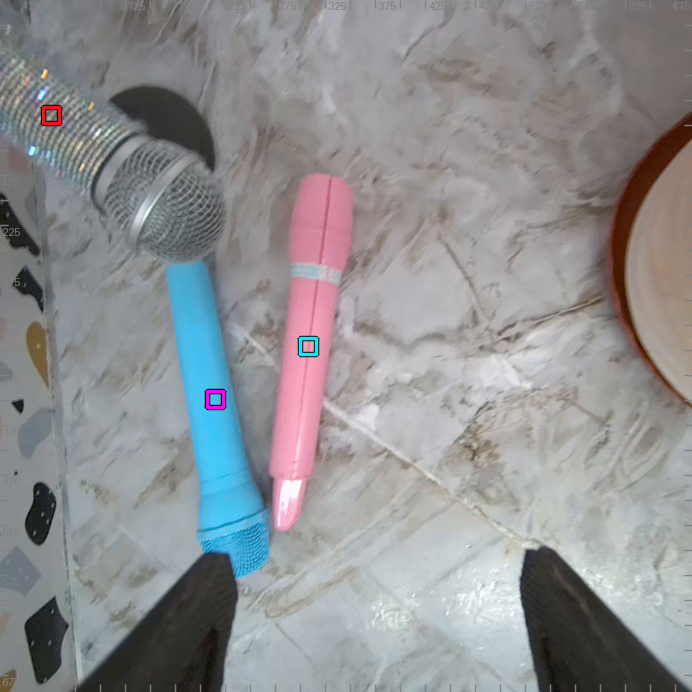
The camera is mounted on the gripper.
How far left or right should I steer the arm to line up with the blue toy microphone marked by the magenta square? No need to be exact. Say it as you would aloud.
twelve centimetres to the left
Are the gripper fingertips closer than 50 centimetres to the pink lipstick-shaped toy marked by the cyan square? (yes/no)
yes
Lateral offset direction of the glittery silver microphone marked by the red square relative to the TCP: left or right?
left
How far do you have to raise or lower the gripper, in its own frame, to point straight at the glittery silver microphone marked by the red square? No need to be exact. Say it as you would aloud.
nine centimetres up
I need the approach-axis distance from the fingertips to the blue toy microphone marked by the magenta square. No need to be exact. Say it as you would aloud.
eighteen centimetres
